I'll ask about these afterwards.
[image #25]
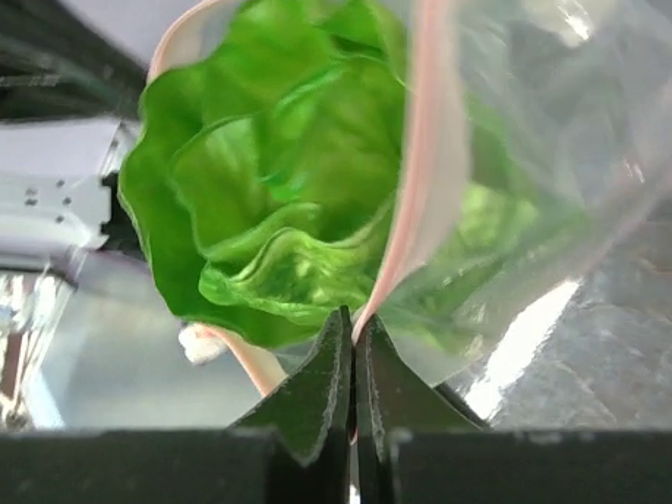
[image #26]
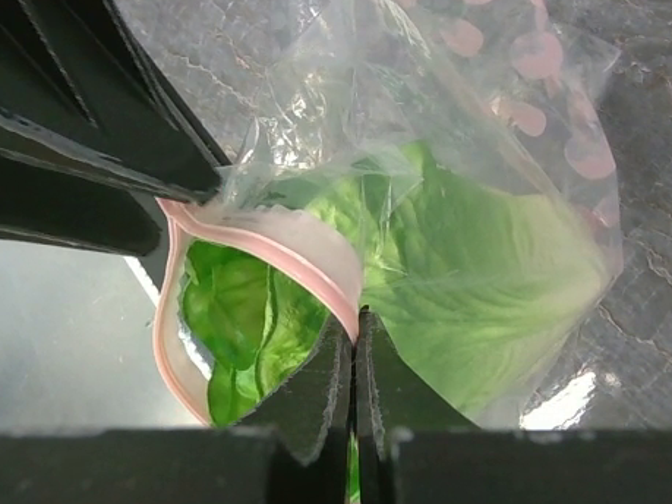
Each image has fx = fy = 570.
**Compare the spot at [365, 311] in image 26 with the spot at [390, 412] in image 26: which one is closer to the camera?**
The spot at [390, 412] in image 26

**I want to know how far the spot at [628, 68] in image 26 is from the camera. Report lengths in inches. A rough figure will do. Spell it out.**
Thirteen inches

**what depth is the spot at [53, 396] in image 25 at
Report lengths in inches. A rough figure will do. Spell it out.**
Thirty-six inches

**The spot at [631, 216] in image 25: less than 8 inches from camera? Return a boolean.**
False

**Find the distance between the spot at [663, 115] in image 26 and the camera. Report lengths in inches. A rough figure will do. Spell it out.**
Thirteen inches

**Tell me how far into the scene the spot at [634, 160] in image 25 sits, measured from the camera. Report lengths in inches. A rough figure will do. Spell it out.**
Fifteen inches

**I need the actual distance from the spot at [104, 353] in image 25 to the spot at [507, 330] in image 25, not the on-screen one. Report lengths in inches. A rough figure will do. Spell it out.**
Twenty-four inches

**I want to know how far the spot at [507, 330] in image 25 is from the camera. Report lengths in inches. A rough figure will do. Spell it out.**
Seventeen inches

